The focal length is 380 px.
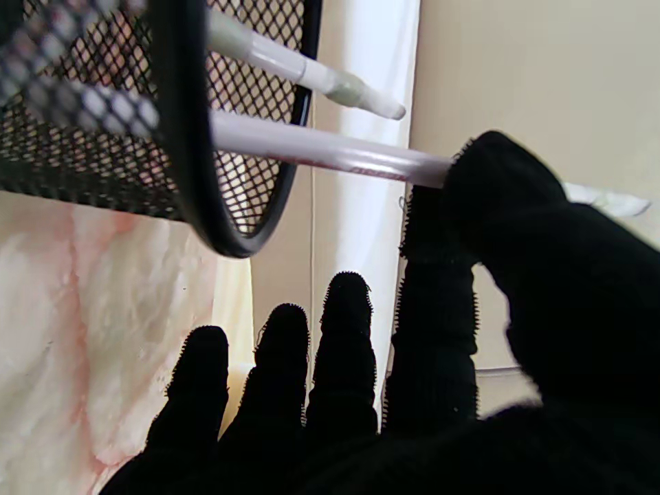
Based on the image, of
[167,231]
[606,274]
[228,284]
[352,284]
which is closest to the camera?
[606,274]

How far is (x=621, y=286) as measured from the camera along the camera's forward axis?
0.174 ft

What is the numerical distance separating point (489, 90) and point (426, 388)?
0.870ft

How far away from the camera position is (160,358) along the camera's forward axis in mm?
285

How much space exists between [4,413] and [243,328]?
0.740ft

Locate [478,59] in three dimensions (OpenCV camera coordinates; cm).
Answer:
(11.5, -14.5, 28.6)

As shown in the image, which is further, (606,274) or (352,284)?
(352,284)

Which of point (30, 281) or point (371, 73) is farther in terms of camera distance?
point (371, 73)

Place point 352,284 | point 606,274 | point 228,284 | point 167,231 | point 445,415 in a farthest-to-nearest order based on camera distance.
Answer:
point 228,284, point 167,231, point 352,284, point 445,415, point 606,274

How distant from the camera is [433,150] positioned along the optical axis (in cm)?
30.3

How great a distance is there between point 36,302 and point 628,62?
0.389 meters

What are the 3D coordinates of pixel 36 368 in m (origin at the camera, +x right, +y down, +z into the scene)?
(-0.126, 0.052, 0.162)

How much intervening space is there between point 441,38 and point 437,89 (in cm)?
3.7

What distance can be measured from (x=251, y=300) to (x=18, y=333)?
0.698 feet

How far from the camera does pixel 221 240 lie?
0.066 meters

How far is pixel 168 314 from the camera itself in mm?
285

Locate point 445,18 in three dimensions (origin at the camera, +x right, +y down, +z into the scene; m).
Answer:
(0.089, -0.177, 0.286)

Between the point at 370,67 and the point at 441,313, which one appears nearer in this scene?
the point at 441,313

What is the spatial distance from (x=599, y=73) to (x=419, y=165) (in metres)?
0.273

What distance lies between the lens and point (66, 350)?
0.590 ft

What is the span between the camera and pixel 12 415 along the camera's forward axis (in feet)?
0.503

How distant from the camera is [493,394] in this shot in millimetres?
321

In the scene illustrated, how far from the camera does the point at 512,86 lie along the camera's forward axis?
0.284 m
